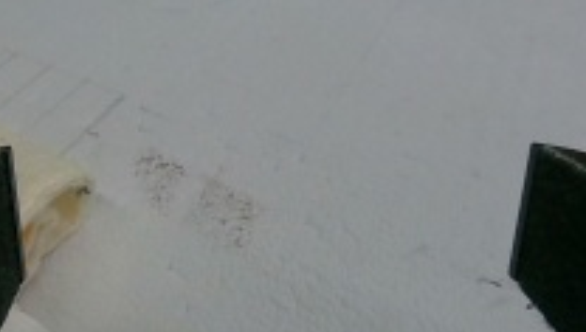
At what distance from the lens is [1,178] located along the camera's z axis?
93mm

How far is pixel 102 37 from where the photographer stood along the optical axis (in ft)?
0.873

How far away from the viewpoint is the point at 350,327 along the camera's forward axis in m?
0.179

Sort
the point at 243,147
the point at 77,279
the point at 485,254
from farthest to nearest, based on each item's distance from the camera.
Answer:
the point at 243,147
the point at 485,254
the point at 77,279

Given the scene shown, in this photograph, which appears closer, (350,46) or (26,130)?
(26,130)

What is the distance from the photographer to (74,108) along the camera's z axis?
0.232 m

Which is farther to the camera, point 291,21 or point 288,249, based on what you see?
point 291,21

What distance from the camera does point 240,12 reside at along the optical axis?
0.287 metres

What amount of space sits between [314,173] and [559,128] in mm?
98

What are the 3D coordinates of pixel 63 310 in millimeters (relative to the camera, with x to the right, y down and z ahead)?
(-67, 42, 172)

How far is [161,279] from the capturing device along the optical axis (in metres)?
0.183

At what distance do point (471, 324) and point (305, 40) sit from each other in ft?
0.469

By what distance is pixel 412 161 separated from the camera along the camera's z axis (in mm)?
228

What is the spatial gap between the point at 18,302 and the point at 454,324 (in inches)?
4.98

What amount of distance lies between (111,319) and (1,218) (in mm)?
88

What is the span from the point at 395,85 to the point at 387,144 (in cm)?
3.5

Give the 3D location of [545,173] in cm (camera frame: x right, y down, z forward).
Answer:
(3.7, 0.1, 9.9)

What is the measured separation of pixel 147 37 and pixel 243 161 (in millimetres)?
88

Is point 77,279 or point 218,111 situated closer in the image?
point 77,279

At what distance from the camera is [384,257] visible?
0.647ft

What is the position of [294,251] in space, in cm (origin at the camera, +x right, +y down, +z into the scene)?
(0.0, 2.7, 19.5)

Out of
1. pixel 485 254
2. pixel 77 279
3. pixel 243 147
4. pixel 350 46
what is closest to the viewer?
pixel 77 279

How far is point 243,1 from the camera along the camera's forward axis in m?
0.295
